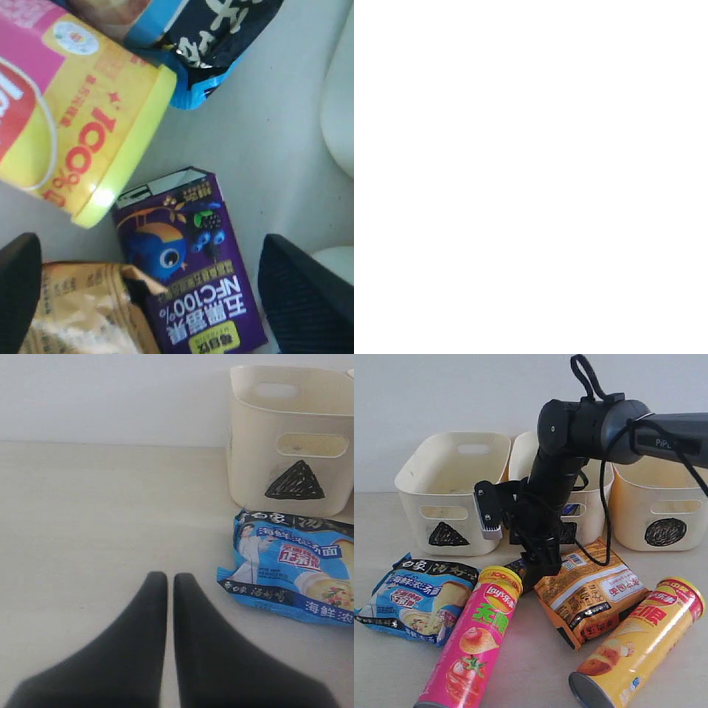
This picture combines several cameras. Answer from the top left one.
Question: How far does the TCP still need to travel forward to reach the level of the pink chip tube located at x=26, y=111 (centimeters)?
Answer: 0.7

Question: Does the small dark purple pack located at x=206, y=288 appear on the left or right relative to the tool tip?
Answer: right

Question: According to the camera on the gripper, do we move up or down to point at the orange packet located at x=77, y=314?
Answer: down

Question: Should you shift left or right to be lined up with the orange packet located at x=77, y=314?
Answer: left

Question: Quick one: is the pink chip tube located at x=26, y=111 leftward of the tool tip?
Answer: Yes

